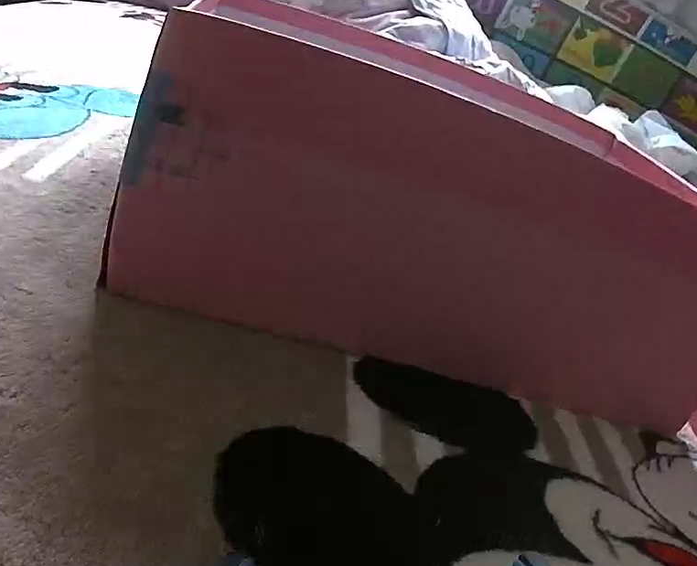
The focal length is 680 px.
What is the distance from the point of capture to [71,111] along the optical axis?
0.418m

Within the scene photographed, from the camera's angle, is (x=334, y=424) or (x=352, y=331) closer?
(x=334, y=424)

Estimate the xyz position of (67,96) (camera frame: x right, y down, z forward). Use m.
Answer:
(-0.196, -0.137, 0.443)

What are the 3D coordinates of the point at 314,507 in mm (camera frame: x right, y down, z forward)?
(-10, 60, 178)

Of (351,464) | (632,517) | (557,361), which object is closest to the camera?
(351,464)

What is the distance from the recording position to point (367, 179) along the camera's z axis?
0.230 meters

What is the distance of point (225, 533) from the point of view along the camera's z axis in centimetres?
15.9

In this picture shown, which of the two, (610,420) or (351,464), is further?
(610,420)

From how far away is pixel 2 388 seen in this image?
17.4 centimetres

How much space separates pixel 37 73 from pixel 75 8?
1.583 feet

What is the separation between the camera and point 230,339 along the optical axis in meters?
0.238

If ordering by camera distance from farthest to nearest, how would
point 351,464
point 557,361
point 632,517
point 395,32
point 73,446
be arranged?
point 395,32, point 557,361, point 632,517, point 351,464, point 73,446

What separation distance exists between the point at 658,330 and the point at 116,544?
22.9cm

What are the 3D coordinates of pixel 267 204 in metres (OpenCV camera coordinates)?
(-0.027, -0.027, 0.231)

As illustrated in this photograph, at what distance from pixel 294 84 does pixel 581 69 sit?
65.92 inches

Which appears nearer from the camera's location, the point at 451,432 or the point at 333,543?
the point at 333,543

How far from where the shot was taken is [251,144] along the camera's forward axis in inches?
8.70

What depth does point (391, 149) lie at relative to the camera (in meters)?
0.226

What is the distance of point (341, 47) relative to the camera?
15.59 inches

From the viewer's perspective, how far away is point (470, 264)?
24.8 centimetres

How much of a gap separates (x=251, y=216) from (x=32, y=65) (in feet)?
1.263

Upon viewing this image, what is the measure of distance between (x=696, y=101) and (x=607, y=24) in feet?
1.106

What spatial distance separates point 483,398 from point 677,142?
1329 millimetres
